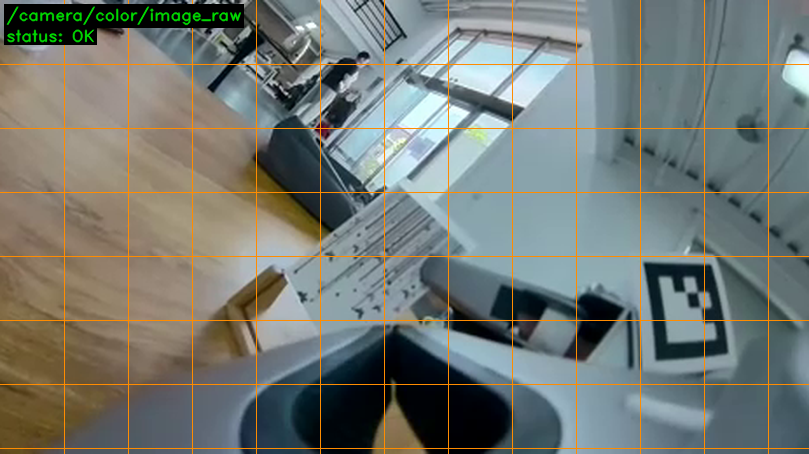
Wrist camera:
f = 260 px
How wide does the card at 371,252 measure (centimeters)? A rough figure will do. 9
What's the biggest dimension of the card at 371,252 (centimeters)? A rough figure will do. 14
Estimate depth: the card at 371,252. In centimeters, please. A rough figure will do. 21
